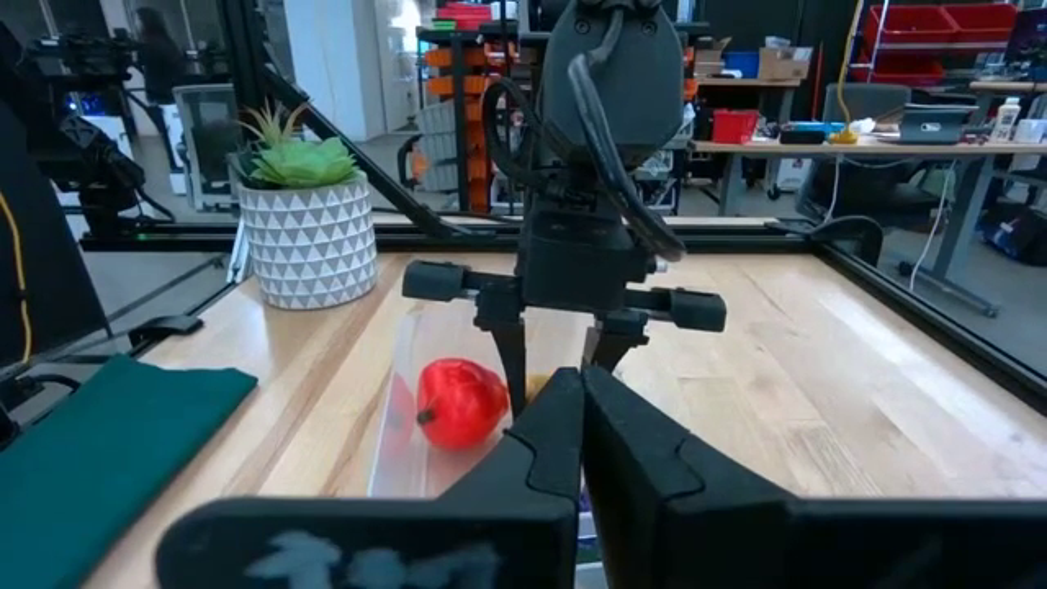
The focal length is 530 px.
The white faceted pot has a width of 125 millimeters.
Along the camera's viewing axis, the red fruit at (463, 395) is 339 millimeters out.
